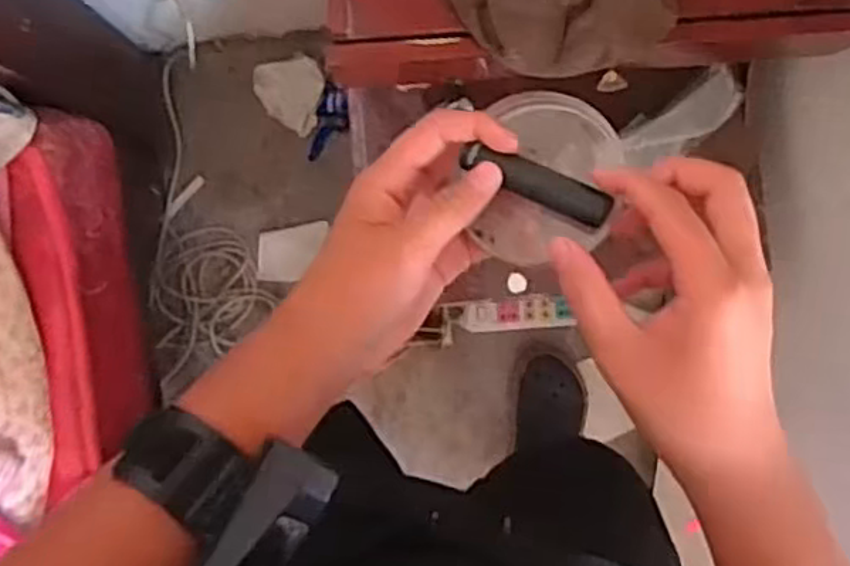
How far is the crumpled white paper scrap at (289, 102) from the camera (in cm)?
127.1
